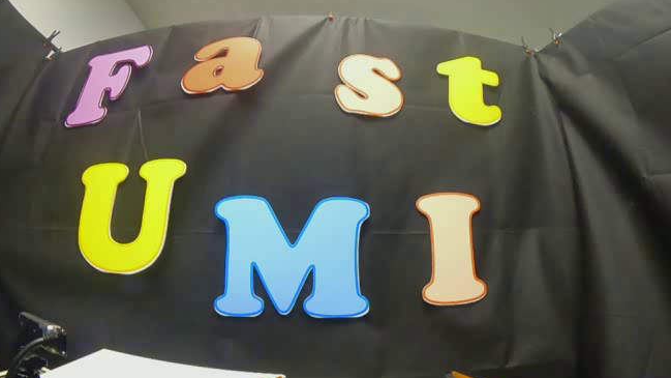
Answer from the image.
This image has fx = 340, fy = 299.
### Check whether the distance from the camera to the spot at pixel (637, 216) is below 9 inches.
nope

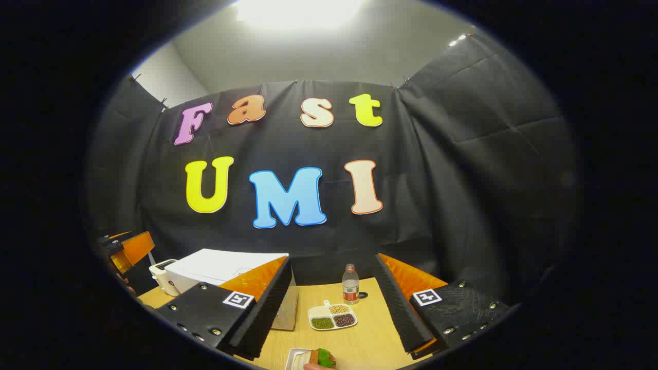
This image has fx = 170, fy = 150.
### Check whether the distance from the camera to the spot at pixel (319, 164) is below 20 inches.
nope

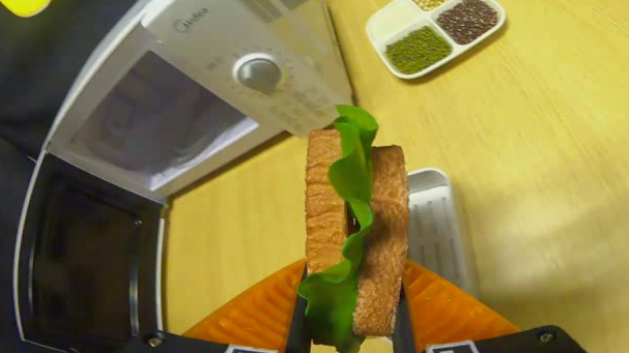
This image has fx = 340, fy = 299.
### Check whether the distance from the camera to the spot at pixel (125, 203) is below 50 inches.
yep

